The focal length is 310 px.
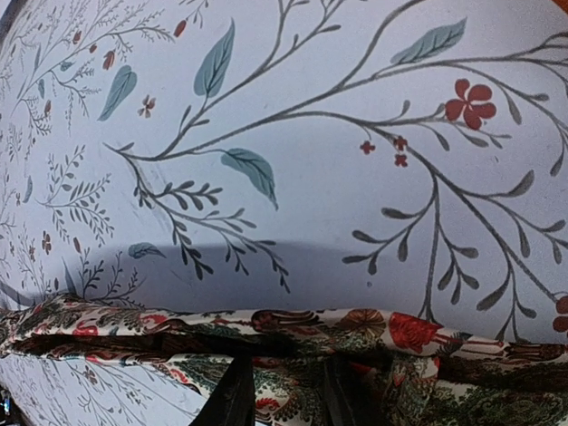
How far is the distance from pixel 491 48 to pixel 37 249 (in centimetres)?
27.9

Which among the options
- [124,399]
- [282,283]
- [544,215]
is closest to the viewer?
[544,215]

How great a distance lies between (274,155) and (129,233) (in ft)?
0.263

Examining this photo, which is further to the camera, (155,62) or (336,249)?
(155,62)

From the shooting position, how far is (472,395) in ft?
0.241

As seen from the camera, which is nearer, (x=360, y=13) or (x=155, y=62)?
(x=360, y=13)

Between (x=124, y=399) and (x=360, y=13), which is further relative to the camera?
(x=124, y=399)

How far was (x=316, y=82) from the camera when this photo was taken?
3.66 inches

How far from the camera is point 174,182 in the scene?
11.8cm

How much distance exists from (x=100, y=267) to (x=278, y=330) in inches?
4.28

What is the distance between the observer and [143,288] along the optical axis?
0.129 metres

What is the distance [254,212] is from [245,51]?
0.059 m

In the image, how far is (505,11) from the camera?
6.6cm

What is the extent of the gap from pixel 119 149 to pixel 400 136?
0.122m

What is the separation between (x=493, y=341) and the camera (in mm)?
74

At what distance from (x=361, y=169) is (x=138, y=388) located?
16.1 cm

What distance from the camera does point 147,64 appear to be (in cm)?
12.2

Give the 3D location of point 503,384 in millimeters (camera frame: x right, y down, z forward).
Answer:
(69, 55, 70)

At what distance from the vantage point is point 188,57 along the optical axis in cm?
11.2

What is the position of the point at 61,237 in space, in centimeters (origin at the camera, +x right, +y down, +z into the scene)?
(-14.0, 1.6, 15.9)

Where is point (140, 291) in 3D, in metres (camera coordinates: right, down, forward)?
(-0.067, 0.037, 0.130)

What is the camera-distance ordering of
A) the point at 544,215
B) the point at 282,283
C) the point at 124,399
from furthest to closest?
the point at 124,399 → the point at 282,283 → the point at 544,215

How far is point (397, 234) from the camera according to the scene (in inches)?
3.42
